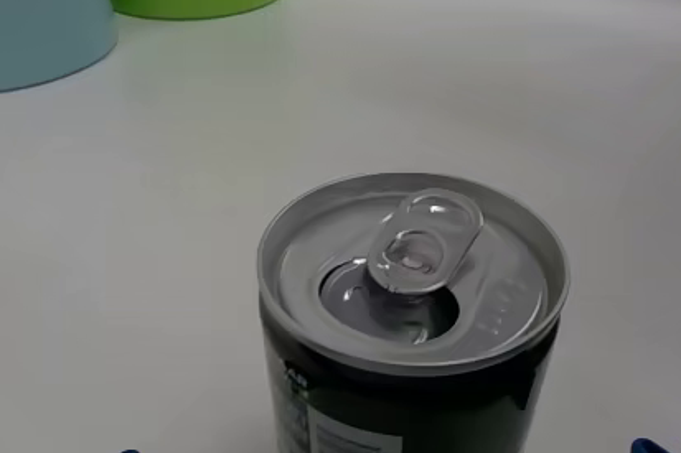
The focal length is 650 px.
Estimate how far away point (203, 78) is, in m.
0.408
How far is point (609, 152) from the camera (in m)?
0.345
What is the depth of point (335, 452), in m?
0.108
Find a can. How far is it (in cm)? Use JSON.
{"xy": [408, 361], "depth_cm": 9.4}
